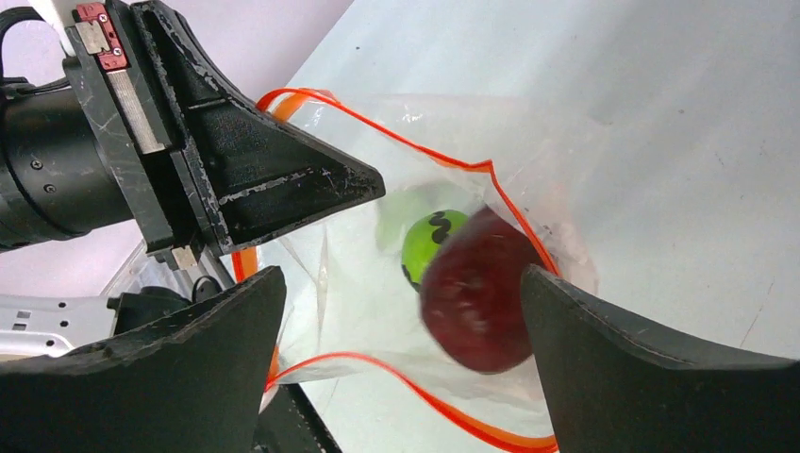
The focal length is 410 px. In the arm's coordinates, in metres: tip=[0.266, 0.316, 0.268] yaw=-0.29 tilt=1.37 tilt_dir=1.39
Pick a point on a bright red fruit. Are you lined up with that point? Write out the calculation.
Bright red fruit: at (474, 321)
Where the gripper would land, going straight down: (482, 324)
Gap right in the image ≈ -0.004 m
Gap up in the image ≈ 0.003 m
Image right, in the arm's axes = (cos(yaw), sin(yaw)) = (cos(-0.29), sin(-0.29)) = (0.958, -0.286)
Image up, in the arm's axes = (-sin(yaw), cos(yaw)) = (0.286, 0.958)
Move = gap right × image right + gap up × image up = -0.004 × (0.958, -0.286) + 0.003 × (0.286, 0.958) = (-0.003, 0.004) m
New position = tip + move = (0.266, 0.316) + (-0.003, 0.004) = (0.263, 0.320) m
Length of the move = √((-0.003)² + 0.004²) = 0.005 m
Lined up (within 0.02 m)? 0.005 < 0.02, so yes
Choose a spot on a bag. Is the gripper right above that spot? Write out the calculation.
Bag: at (515, 155)
Where the gripper would land, going straight down: (482, 324)
Gap right in the image ≈ 0.006 m
Gap up in the image ≈ 0.207 m
Image right, in the arm's axes = (cos(yaw), sin(yaw)) = (cos(-0.29), sin(-0.29)) = (0.958, -0.286)
Image up, in the arm's axes = (-sin(yaw), cos(yaw)) = (0.286, 0.958)
Move = gap right × image right + gap up × image up = 0.006 × (0.958, -0.286) + 0.207 × (0.286, 0.958) = (0.065, 0.197) m
New position = tip + move = (0.266, 0.316) + (0.065, 0.197) = (0.331, 0.513) m
Length of the move = √(0.065² + 0.197²) = 0.207 m
Lined up (within 0.02 m)? 0.207 ≥ 0.02, so no
